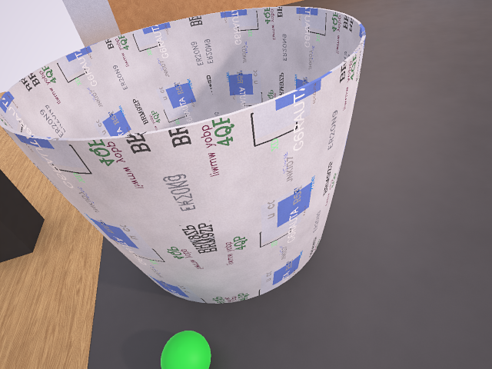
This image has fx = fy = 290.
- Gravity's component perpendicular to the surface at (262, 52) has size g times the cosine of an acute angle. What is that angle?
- 85°
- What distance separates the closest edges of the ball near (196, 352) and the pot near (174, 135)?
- 0.029m
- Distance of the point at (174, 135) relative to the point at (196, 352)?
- 0.157m
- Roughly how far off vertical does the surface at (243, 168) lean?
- 5°
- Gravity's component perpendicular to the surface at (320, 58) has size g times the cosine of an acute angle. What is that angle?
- 85°
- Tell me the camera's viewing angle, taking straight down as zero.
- 50°
